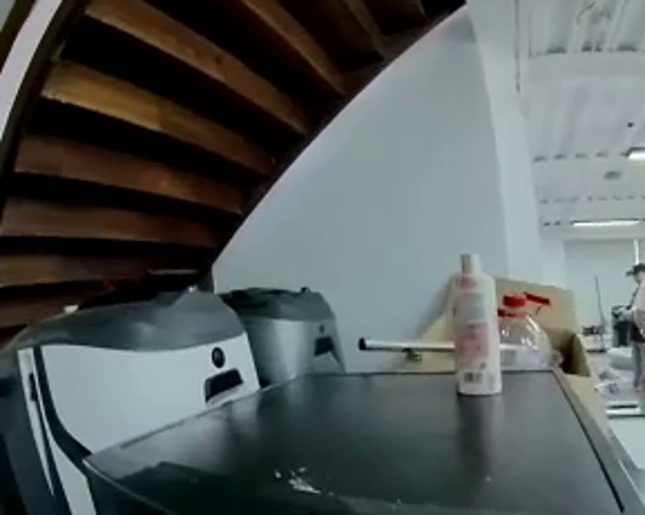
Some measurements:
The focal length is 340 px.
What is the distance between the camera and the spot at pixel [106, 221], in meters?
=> 1.519 meters.
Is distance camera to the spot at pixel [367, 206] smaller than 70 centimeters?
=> No.
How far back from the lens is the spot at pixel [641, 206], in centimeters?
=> 367.5 centimeters.
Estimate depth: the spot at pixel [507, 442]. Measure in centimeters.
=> 26.2 centimeters.
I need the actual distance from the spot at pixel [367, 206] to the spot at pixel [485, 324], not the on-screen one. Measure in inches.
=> 53.7 inches.
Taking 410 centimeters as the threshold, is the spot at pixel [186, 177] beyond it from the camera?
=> No.
